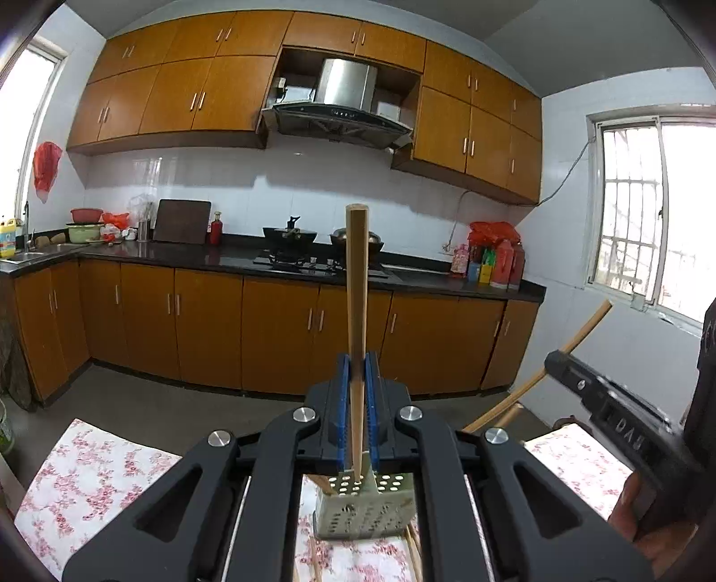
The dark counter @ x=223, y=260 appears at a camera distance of 131.1 centimeters.
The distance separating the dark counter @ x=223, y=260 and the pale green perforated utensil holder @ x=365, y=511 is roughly 134.3 centimeters.
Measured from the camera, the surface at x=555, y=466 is 39.7 centimeters away.
